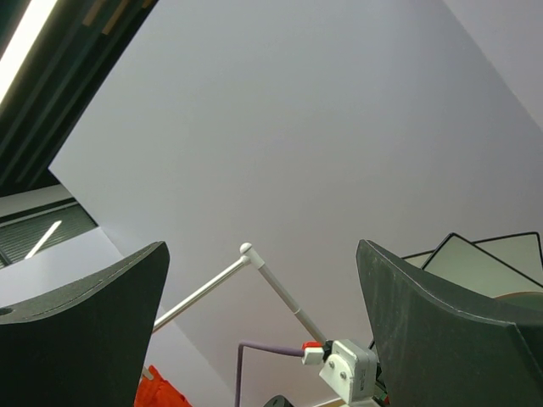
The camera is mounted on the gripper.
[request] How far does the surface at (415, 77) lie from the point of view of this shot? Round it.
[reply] About 0.72 m.
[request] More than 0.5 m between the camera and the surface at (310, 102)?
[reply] Yes.
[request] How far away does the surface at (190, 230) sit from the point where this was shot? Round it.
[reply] About 1.06 m.
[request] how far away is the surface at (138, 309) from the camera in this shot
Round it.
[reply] About 0.12 m.
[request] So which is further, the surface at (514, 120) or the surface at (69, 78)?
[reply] The surface at (69, 78).
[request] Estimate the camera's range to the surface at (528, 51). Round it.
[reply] About 0.55 m.
